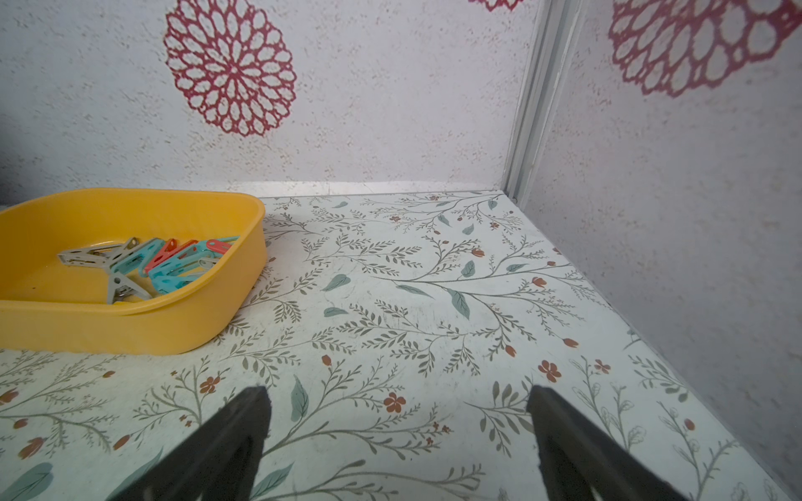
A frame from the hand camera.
> Starting from the centre of the picture, which direction leads toward the shallow yellow plastic storage box located at <130, 330>, right or left?
left
> Which edge of the photo, left or right, is the shallow yellow plastic storage box located at <130, 330> farther from?
right
